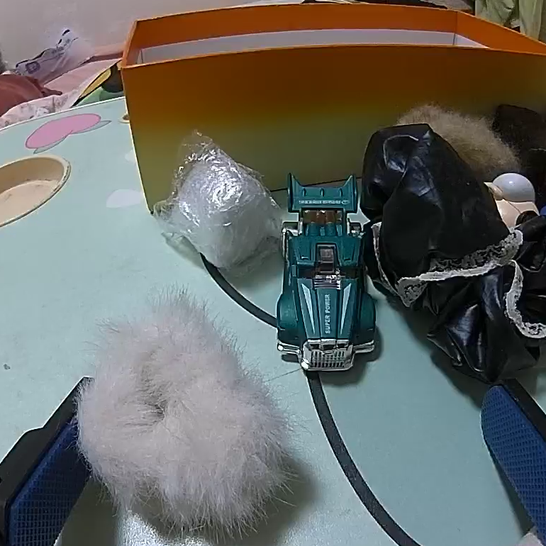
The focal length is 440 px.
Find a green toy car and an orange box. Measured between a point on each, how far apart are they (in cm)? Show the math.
Green toy car: at (325, 313), depth ≈ 11.8 cm
Orange box: at (289, 86), depth ≈ 16.3 cm
Gap in the image plane ≈ 8.4 cm
Depth gap = 16.3 - 11.8 = 4.5 cm
Total distance = sqrt(gap in the image plane^2 + depth gap^2) = sqrt(8.4^2 + 4.5^2) = 9.5 cm
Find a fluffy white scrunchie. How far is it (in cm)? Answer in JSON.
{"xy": [183, 432], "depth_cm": 8.0}
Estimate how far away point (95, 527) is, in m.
0.085
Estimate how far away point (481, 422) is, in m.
0.108
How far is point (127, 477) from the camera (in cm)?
7.8
